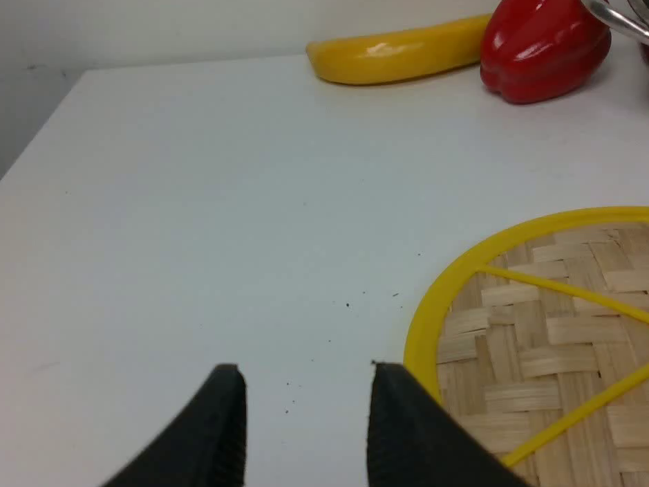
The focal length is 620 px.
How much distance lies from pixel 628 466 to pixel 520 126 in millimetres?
272

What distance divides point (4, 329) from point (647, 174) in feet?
1.258

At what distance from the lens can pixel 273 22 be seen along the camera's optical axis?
1.813ft

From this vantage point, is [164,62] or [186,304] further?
[164,62]

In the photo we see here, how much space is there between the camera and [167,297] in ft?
1.128

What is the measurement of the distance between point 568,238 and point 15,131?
0.563m

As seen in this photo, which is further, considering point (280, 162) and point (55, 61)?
point (55, 61)

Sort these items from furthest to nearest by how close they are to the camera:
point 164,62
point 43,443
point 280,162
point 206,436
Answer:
point 164,62 > point 280,162 > point 43,443 > point 206,436

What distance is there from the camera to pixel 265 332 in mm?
318

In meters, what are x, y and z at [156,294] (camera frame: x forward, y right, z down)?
(0.348, -0.095, 0.029)

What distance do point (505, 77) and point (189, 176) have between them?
0.232m

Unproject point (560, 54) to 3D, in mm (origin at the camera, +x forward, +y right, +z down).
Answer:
(435, 159, -128)

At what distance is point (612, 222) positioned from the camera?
33.3 centimetres

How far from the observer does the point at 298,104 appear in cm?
49.6

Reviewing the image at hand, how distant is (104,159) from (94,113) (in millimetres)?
77

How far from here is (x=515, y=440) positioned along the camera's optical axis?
23.7cm

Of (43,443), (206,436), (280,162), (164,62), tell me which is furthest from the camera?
(164,62)

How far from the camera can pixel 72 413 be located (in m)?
0.291

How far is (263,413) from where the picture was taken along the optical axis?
28.2 centimetres

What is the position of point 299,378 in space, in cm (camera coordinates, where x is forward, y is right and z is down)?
(29.5, -1.2, 6.4)

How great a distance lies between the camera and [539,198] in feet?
1.243

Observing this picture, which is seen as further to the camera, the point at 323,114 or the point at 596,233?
the point at 323,114

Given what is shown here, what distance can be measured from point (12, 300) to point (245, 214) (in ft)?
0.477
